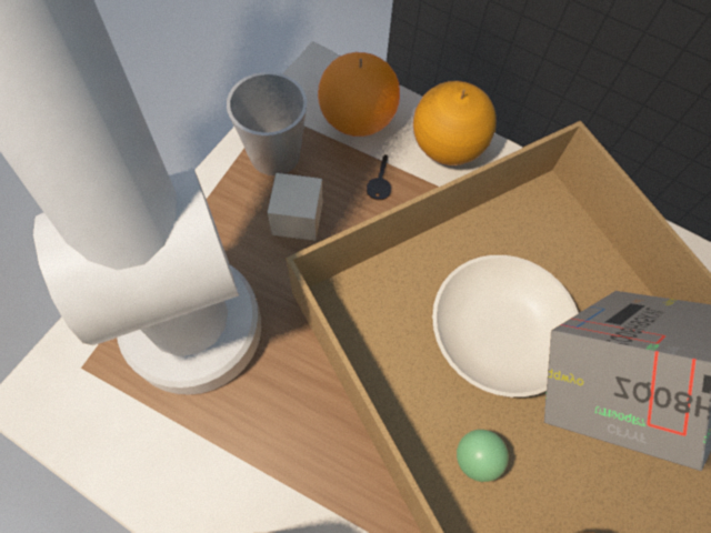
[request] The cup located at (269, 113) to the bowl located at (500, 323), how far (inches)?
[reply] 11.9 inches
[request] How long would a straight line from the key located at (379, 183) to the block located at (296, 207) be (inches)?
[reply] 4.0 inches
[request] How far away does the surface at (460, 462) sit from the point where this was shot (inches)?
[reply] 17.6 inches
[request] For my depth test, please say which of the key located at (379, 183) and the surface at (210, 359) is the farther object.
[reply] the key located at (379, 183)
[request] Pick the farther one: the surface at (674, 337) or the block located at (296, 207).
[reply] the block located at (296, 207)
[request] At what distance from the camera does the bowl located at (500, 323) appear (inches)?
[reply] 20.4 inches
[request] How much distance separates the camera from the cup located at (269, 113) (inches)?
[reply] 22.6 inches
